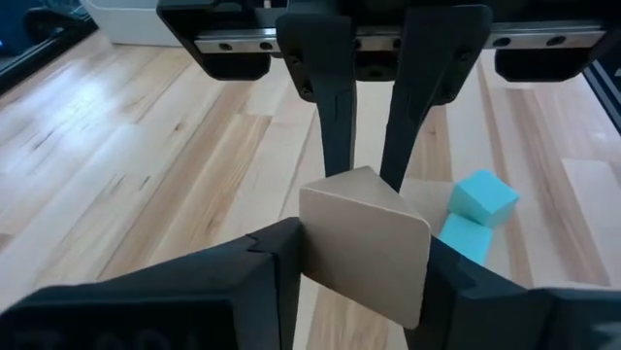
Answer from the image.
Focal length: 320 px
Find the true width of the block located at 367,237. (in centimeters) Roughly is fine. About 4 cm
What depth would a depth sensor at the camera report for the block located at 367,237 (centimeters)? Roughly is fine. About 8 cm
